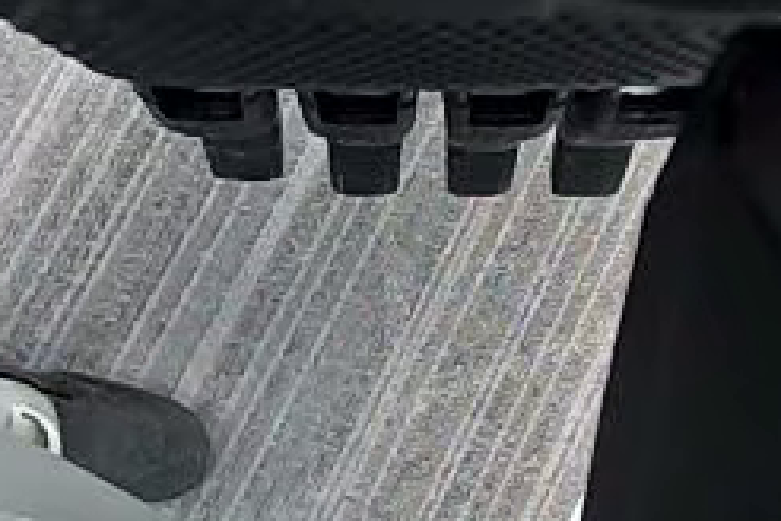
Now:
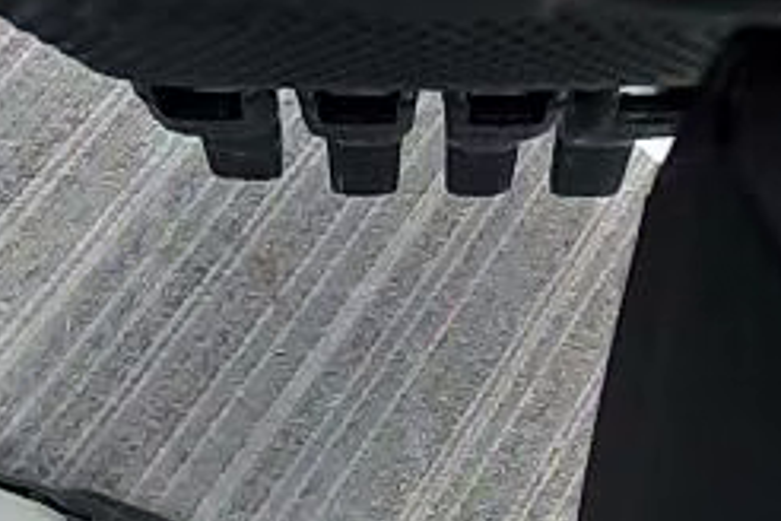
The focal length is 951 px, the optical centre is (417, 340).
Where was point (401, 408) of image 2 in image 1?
[375, 254]
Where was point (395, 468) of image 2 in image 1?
[377, 315]
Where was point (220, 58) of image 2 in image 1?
on the gripper
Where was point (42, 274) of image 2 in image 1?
out of view
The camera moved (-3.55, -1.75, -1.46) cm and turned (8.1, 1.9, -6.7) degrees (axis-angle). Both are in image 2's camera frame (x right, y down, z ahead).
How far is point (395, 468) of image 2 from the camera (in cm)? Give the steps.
In image 1: (377, 315)
Lens distortion: small
Without the rotation = (377, 315) rotated by (-8.1, -1.9, 6.7) degrees = (340, 443)
Parallax in x = 340 - 395 = -55 px
Pixels from centre = 340 - 417 = -77 px
Depth = (focal length * move right - pixels from centre * move ahead) / parallax = (951 * (-3.55) - (-77) * (-1.46)) / (-55) = (-3376.05 - 112.42) / (-55) = -3488.47 / (-55) = 63.4 cm
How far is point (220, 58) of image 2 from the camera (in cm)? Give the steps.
In image 1: it moves with the camera, so can't triangulate
Depth by eye ≈ 8.2 cm
